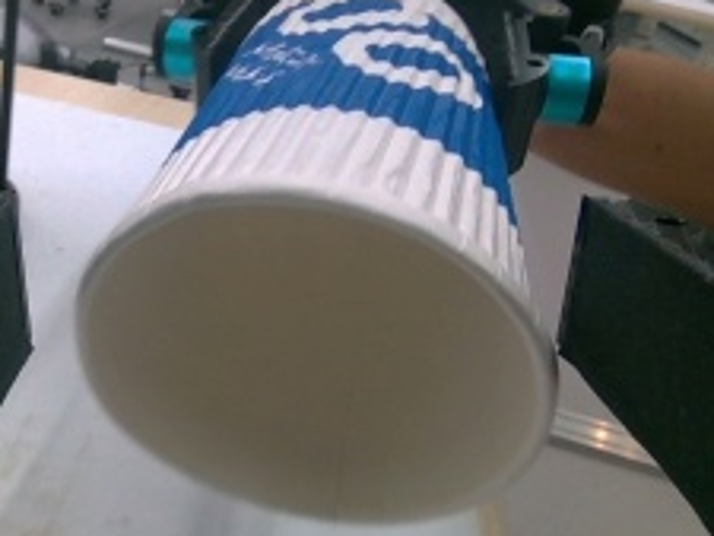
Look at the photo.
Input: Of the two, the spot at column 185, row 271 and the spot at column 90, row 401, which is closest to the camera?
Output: The spot at column 185, row 271.
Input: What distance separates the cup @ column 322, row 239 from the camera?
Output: 8.2 cm.
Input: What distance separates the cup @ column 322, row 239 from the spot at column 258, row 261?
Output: 0.9 cm.
